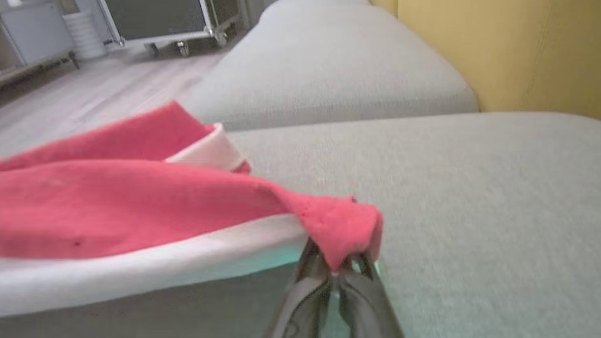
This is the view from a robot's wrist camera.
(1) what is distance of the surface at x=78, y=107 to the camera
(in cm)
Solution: approx. 186.3 cm
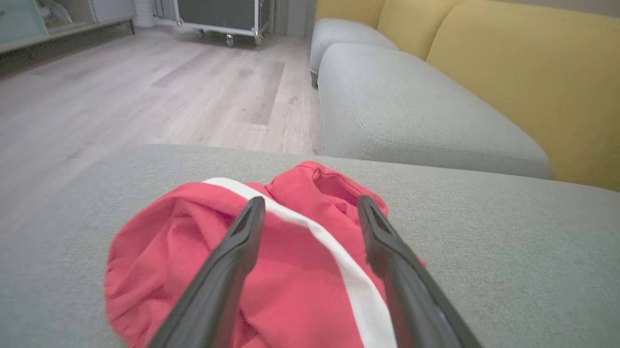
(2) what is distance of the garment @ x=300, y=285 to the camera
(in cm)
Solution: approx. 14.1 cm
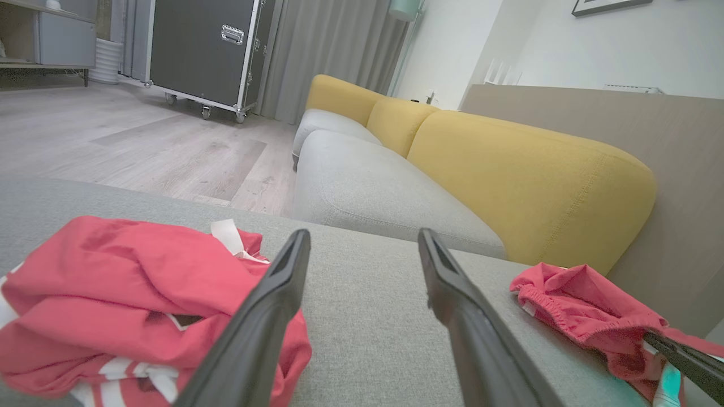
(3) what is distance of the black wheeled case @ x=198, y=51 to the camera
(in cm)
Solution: approx. 201.9 cm
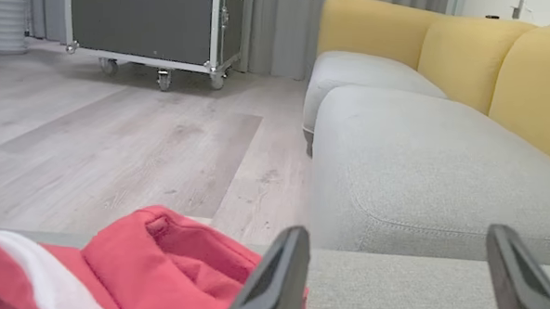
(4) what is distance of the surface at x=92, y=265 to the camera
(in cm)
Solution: approx. 22.7 cm
